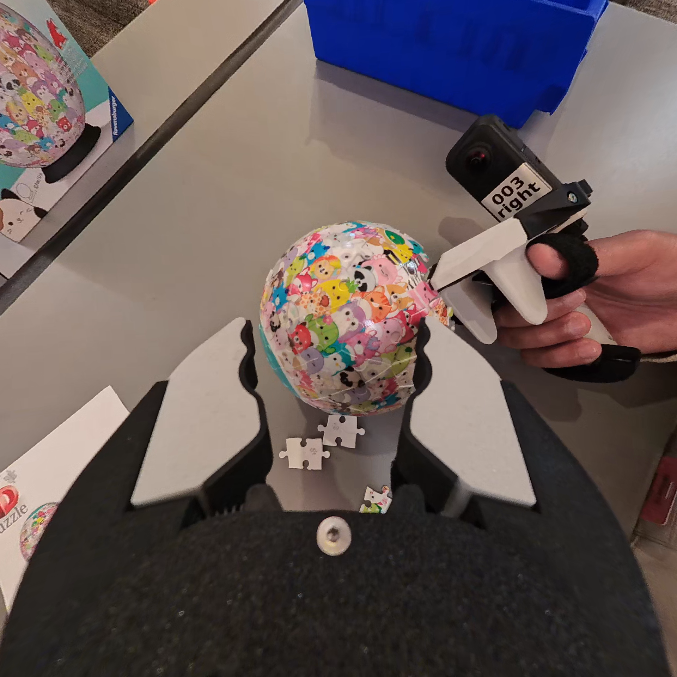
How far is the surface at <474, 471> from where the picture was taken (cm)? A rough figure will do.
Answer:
Roughly 6 cm.
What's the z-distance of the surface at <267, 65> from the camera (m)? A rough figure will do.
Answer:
Maybe 0.36 m.
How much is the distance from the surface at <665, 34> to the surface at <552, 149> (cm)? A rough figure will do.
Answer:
Approximately 23 cm.
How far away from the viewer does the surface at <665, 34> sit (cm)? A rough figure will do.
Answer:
Maybe 34 cm.
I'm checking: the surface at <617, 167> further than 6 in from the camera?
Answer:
Yep
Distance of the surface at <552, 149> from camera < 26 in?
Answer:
Yep
